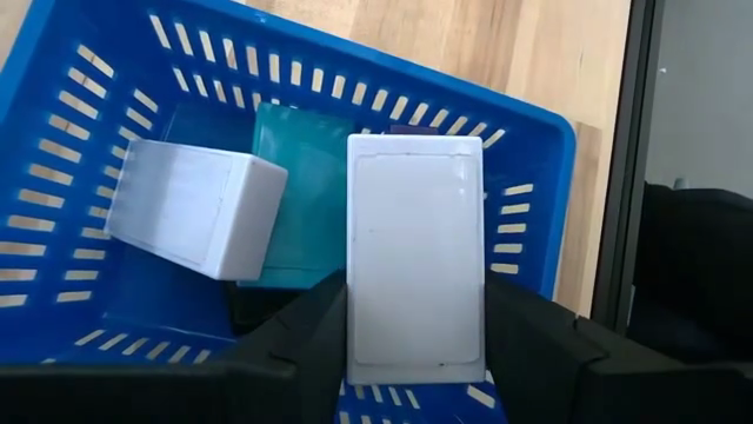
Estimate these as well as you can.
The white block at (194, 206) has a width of 3 cm.
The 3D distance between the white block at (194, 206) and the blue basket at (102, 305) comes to 6 cm.
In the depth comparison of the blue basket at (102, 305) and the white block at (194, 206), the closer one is the white block.
